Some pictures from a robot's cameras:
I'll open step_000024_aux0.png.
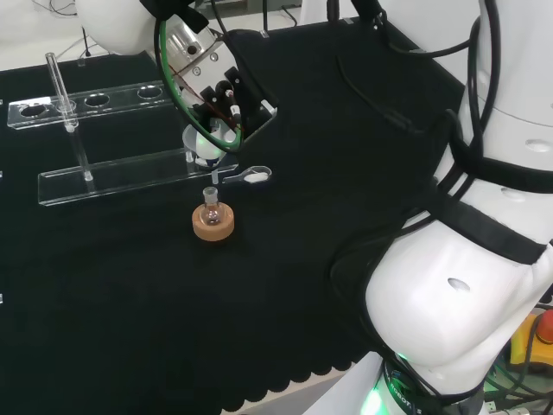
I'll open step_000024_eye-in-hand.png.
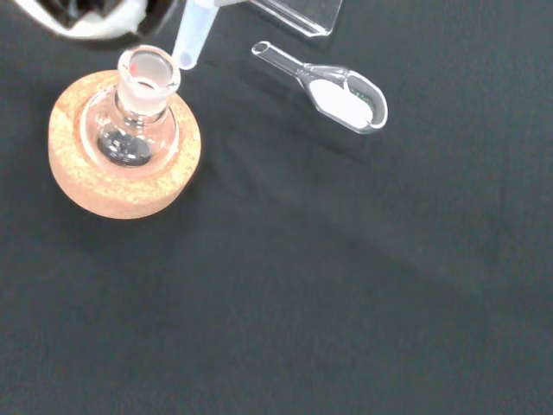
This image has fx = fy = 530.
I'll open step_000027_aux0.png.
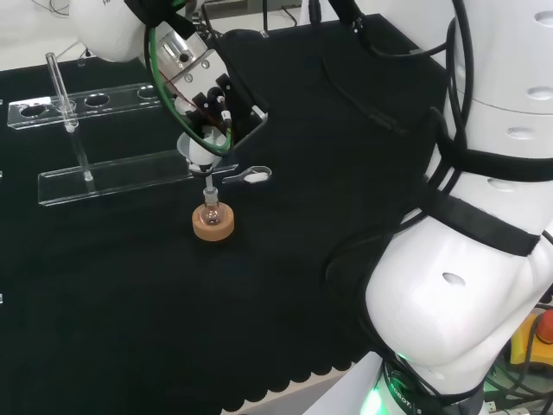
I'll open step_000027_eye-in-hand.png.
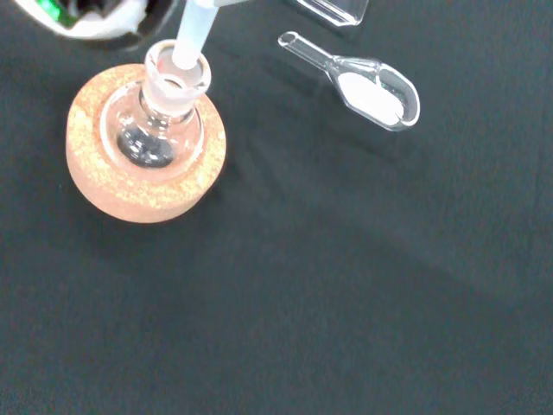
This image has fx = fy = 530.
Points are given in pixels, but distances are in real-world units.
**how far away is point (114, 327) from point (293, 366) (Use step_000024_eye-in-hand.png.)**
10.4 cm

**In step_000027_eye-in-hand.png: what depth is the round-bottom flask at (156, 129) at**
24.7 cm

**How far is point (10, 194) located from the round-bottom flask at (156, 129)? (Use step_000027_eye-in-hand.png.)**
8.1 cm

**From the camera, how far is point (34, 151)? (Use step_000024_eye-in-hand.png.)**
28.9 cm

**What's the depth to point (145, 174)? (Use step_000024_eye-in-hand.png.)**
28.1 cm

